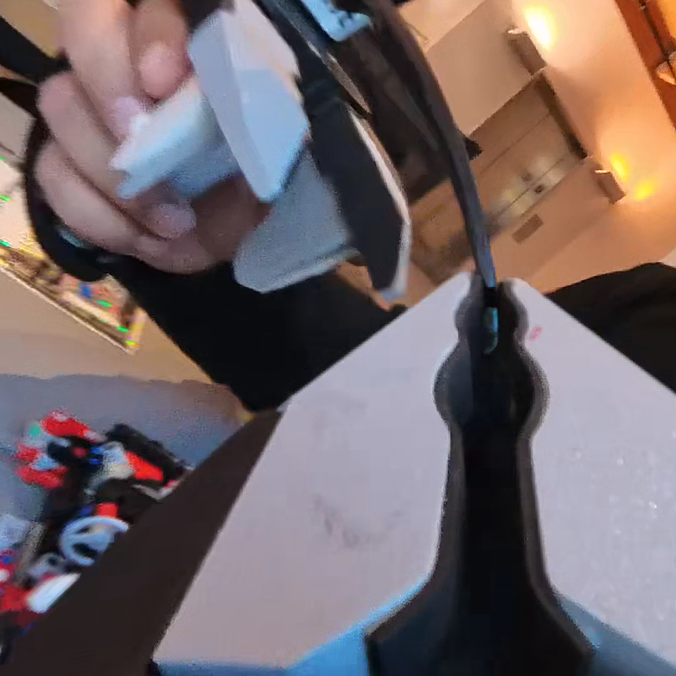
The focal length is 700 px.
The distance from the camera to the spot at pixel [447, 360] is 10.4 cm.
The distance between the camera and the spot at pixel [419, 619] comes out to 6.9 cm.
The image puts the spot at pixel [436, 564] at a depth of 7.3 cm.
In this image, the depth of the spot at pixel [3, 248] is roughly 48.5 cm.
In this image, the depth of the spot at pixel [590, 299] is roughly 48.6 cm.
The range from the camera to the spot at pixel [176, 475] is 39.0 cm.
